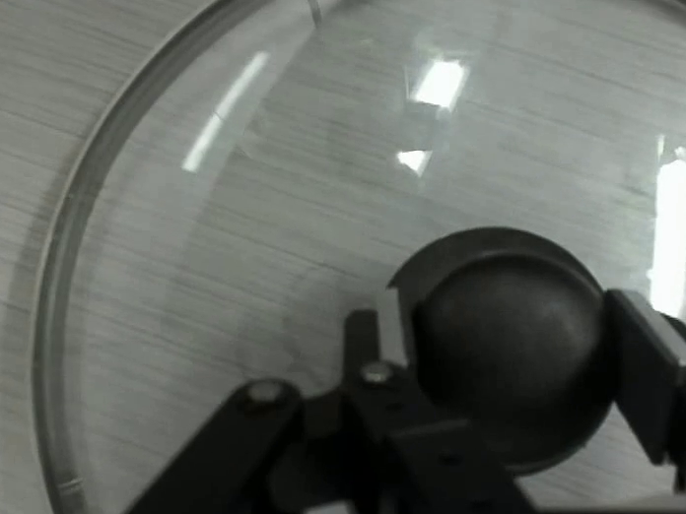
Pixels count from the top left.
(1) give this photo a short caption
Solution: gripper holding a dark round object over clear glassware
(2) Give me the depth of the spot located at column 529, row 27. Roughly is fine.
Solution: Roughly 22 cm.
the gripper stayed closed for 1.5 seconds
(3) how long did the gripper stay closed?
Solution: 1.5 seconds
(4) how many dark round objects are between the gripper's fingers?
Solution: just one
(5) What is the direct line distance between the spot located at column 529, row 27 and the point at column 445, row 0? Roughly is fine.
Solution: I get 3 cm.
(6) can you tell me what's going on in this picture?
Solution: a black gripper has its fingers around a dark round object, with a big clear round dish or lid on a pale wood-grain surface and bright light reflections on it.
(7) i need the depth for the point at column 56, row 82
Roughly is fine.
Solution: It's about 24 cm away.
